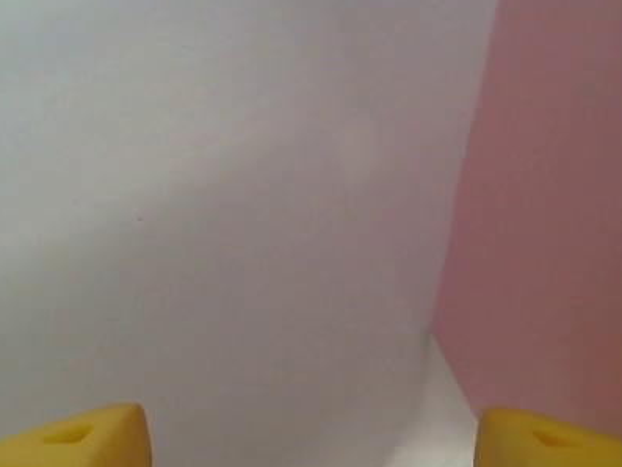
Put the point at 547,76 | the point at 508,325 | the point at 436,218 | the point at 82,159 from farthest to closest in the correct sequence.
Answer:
1. the point at 436,218
2. the point at 82,159
3. the point at 508,325
4. the point at 547,76

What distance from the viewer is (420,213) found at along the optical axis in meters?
0.168

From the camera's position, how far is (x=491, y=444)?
88mm

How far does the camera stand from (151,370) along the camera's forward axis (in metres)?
0.129

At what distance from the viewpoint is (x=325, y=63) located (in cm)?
17.1

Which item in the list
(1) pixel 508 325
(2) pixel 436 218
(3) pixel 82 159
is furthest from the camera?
(2) pixel 436 218

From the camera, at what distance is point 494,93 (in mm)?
92

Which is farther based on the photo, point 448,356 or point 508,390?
point 448,356

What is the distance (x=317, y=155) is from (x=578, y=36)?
0.307 ft

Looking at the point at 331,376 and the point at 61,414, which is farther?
the point at 331,376

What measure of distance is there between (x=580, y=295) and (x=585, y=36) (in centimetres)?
3.6

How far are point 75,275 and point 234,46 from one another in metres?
0.072

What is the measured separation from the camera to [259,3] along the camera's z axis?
16.9 cm

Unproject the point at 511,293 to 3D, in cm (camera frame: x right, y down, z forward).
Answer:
(3.5, 1.0, 10.6)

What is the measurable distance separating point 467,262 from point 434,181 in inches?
2.28

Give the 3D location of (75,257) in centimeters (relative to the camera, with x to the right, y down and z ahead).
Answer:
(-4.9, 0.5, 12.9)

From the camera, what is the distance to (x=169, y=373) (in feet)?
0.426

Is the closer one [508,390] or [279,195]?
[508,390]

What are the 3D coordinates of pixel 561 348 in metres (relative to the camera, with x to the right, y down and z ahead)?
(0.039, 0.018, 0.095)

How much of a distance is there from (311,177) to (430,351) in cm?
5.3

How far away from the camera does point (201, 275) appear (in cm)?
13.9

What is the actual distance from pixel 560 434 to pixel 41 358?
94mm

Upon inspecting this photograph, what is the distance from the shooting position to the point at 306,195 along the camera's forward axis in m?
0.156
